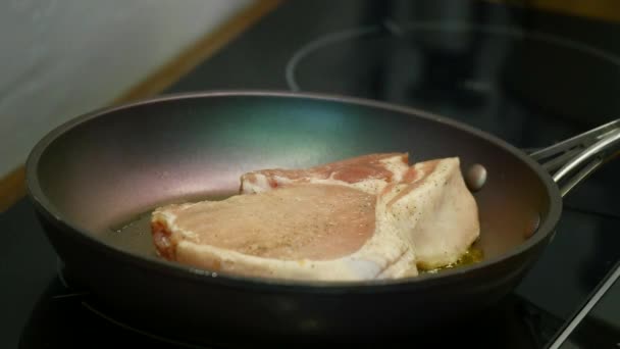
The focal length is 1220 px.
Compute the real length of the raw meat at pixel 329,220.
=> 18.2 centimetres
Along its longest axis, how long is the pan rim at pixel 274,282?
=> 26.2 centimetres
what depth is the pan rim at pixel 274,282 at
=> 57.4 centimetres
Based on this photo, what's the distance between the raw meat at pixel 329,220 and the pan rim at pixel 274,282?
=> 11.4 centimetres
